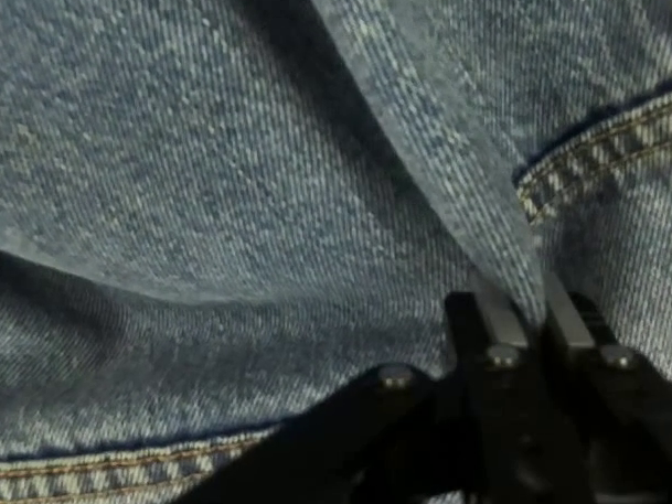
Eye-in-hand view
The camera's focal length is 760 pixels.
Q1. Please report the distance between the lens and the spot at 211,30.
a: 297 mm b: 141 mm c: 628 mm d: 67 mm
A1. b

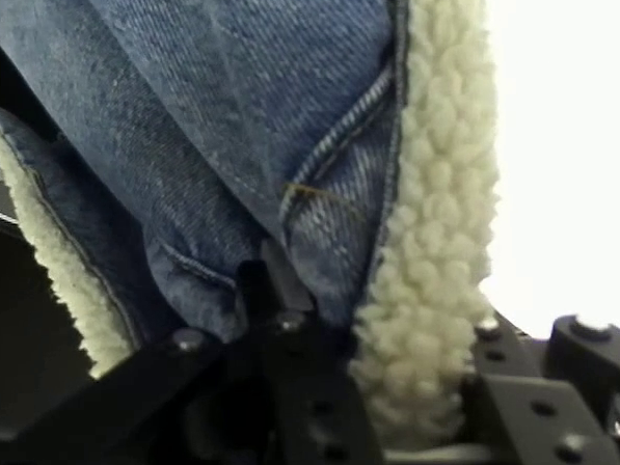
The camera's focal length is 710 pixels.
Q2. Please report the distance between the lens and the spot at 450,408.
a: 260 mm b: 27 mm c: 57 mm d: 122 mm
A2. d

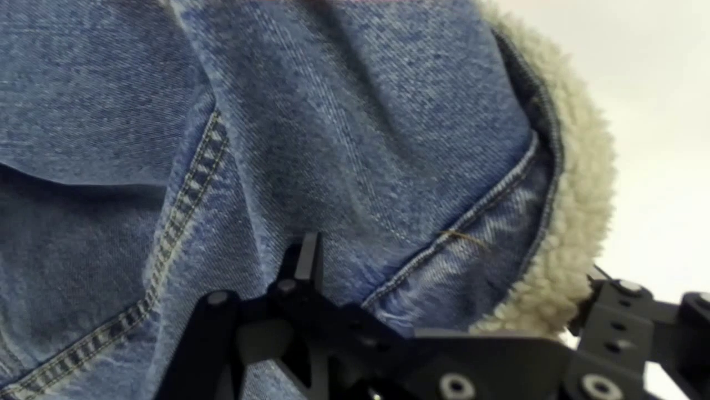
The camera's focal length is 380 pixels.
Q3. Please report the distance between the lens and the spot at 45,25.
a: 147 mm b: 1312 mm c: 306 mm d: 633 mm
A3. a

